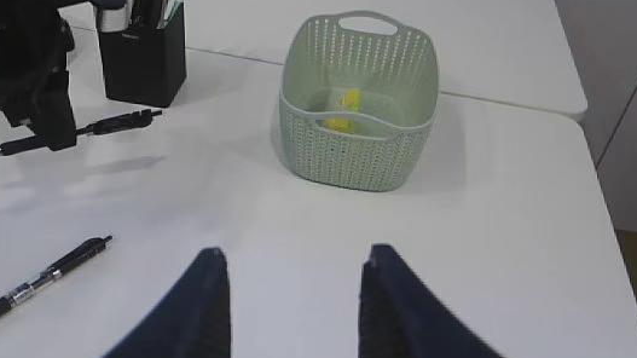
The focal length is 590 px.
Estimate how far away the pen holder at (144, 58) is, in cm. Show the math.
True size ≈ 9.2 cm
Opposite edges: (102, 61), (184, 55)
Size in pixels = √((184 - 102)² + (61 - 55)²) = 82 px
Depth = focal length × true size / size in pixels = 590 × 9.2 / 82 = 66.2 cm
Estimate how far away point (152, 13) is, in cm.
67.5
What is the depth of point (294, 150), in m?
0.58
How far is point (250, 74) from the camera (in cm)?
75.0
